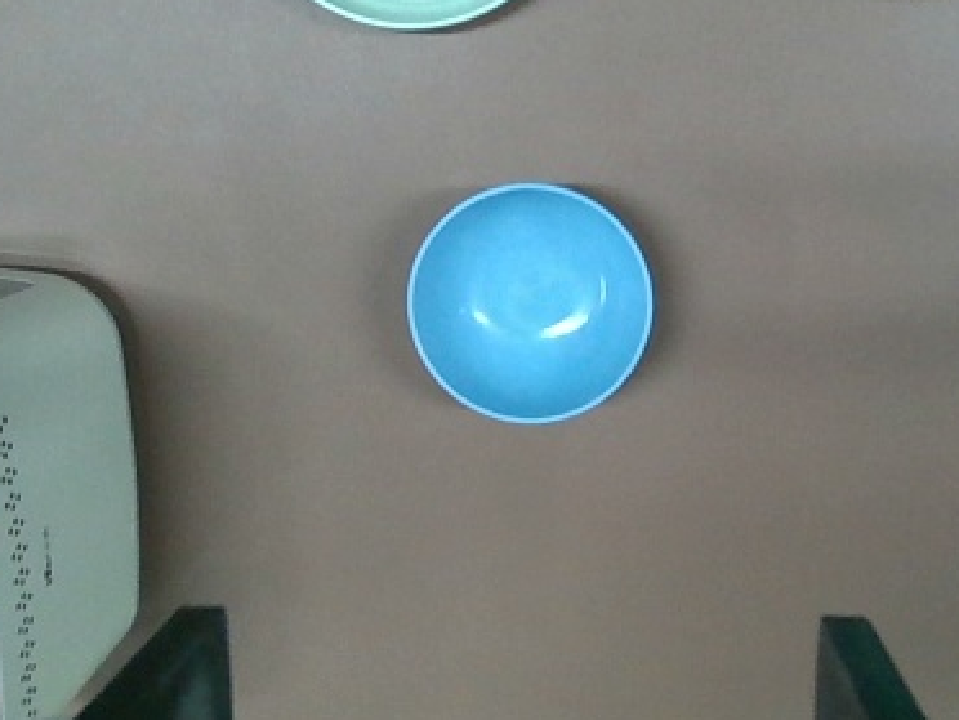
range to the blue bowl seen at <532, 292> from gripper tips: 43.4 cm
